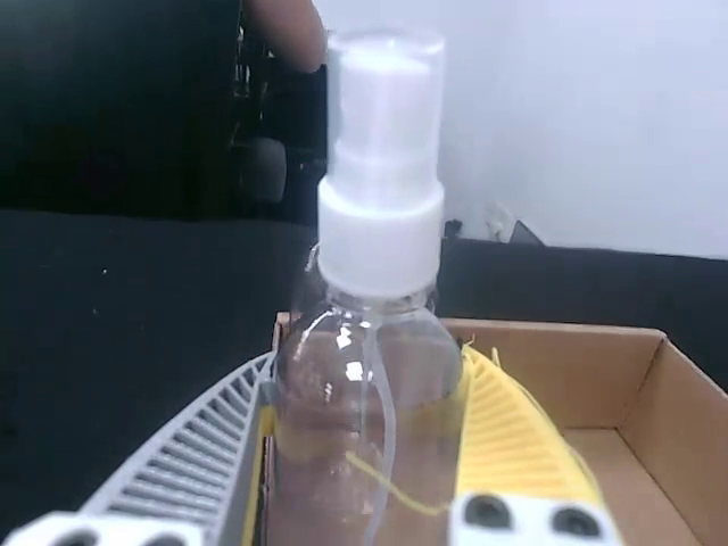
Prompt: does the held bottle located at <364, 398> sit closer to the lens than the cardboard box located at <592, 364> does
Response: yes

Prompt: Give me the depth of the spot at <485, 292>.
Response: 13.4 inches

Prompt: the depth at the spot at <415, 25>?
Response: 54.1 inches

